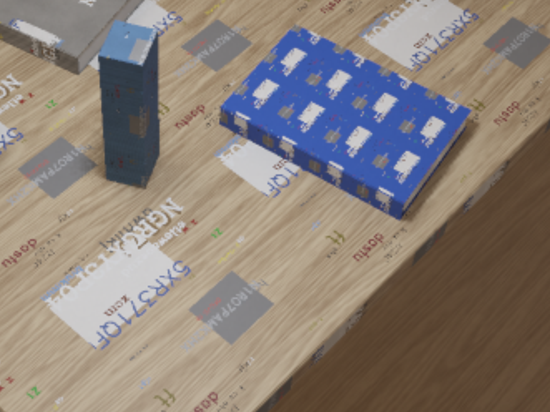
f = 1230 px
Camera-to-point at <331, 58> range?
[A] 2 feet
[B] 4 feet
[C] 8 feet
B
Could you estimate how far the point at <442, 261> is from the camera?
[A] 7 feet
[B] 16 feet
[C] 34 feet
A
I need to know: is the point at <213, 369> over 7.5 feet from the camera?
[A] Yes
[B] No
B
Tell me if the point at <148, 163> is beyond 2 feet from the camera.
[A] Yes
[B] No
A
What is the true 3D distance from the point at <442, 261> to the point at <63, 24>?
[A] 4 feet
[B] 6 feet
A
Work out which of the point at <304, 407> and the point at <142, 181> is closer to the camera.
[A] the point at <304, 407>
[B] the point at <142, 181>
B
Please report the distance between the lens and the point at <63, 24>.
[A] 2 feet
[B] 4 feet
B
Now find how far the point at <304, 407> is from the point at <142, 181>.
[A] 7 feet
[B] 3 feet
[C] 5 feet
[D] 2 feet
B
